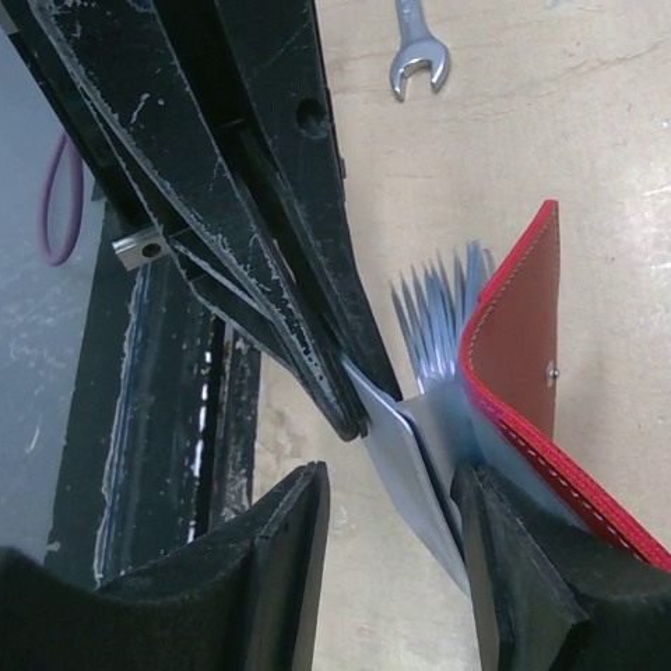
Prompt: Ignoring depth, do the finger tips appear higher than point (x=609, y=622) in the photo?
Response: Yes.

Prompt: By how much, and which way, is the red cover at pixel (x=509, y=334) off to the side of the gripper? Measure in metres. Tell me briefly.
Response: My estimate is 0.029 metres right.

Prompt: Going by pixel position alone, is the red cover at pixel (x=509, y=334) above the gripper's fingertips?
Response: Yes.

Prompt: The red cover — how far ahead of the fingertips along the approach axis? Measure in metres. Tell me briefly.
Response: Approx. 0.030 metres.

